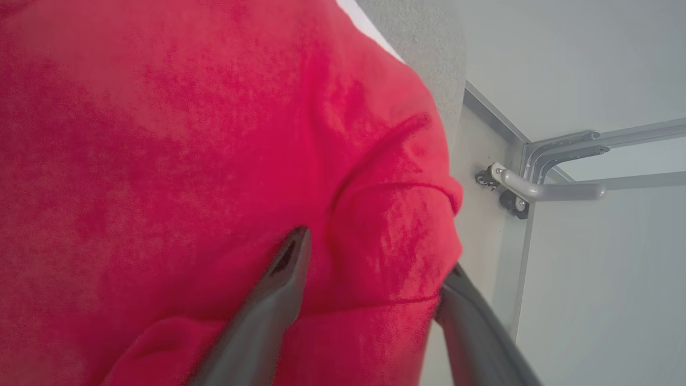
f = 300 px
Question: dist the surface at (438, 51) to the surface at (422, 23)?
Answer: Roughly 2.6 cm.

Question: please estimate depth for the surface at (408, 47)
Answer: Roughly 22.9 cm.

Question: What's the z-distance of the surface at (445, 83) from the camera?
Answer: Roughly 25.6 cm.

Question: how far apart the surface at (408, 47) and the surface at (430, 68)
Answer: Roughly 2.8 cm.

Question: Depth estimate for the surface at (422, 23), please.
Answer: Roughly 24.8 cm.

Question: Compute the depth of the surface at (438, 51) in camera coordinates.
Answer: Roughly 25.7 cm.

